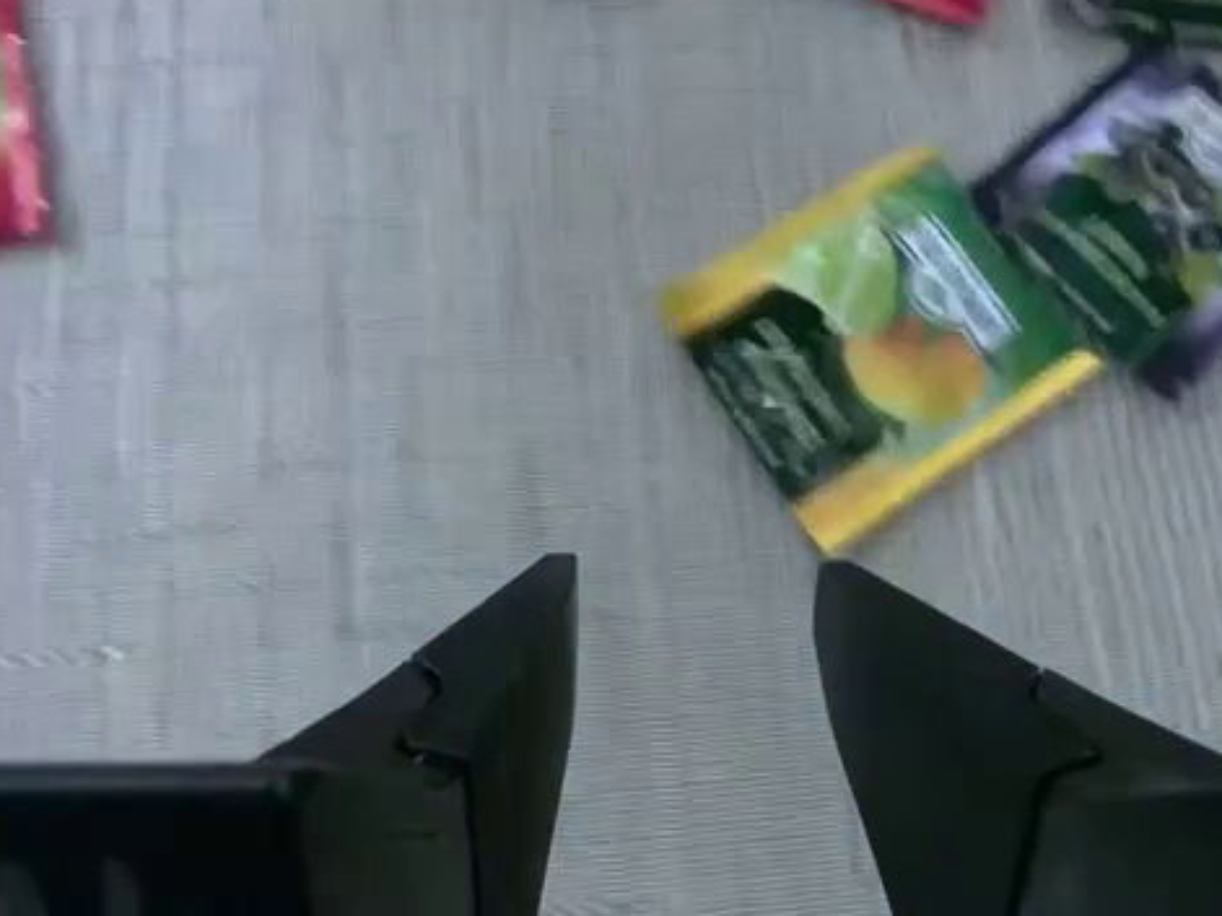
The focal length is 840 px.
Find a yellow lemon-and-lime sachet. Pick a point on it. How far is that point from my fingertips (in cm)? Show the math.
Where the fingertips would meet: pixel (715, 605), depth ≈ 11.0 cm
Yellow lemon-and-lime sachet: pixel (880, 343), depth ≈ 18.1 cm
Forward = object depth − fingertip depth = 18.1 − 11.0 = 7.1 cm
Right of the fingertips ≈ 4.2 cm
Down from the fingertips ≈ -4.4 cm
Straight-line distance = √(forward² + right² + down²) = √(7.1² + 4.2² + (-4.4)²) = 9.3 cm
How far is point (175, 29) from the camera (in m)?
0.191
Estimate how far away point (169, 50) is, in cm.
19.0
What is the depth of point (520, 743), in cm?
7.1
